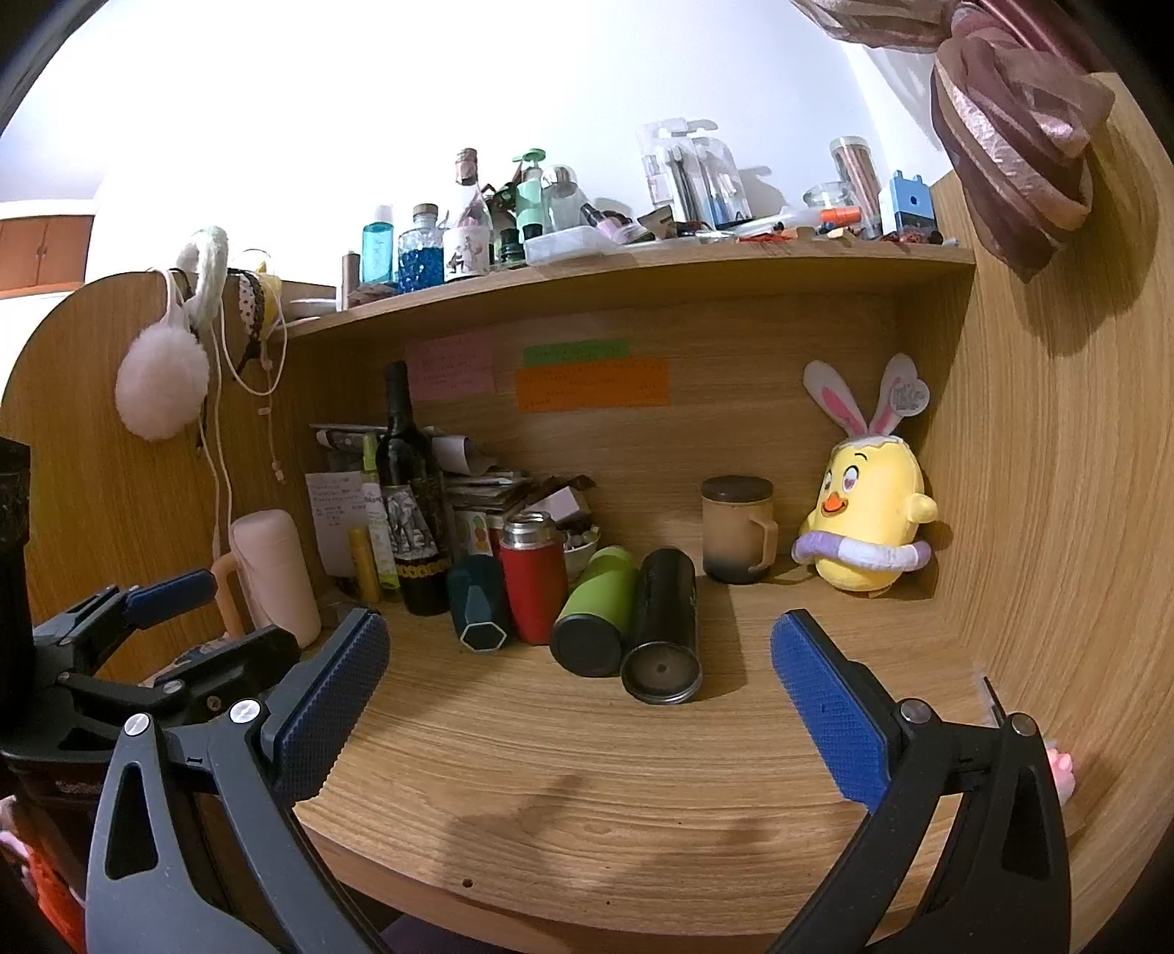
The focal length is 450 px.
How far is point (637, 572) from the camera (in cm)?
49.8
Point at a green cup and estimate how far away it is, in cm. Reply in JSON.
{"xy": [596, 620], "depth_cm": 36.4}
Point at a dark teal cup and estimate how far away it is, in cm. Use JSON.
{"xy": [479, 605], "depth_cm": 42.7}
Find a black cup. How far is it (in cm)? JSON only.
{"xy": [665, 624], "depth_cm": 34.9}
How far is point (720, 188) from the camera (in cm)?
45.0
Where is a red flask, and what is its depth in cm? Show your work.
Pixel: (534, 576)
Opposite edges: (525, 512), (545, 644)
Size in pixels = √((545 - 525)² + (644 - 512)²) = 134 px
Real size ≈ 13.4 cm
Depth = focal length · real size / size in pixels = 450 · 13.4 / 134 = 45.0 cm
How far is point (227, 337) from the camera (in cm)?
39.2
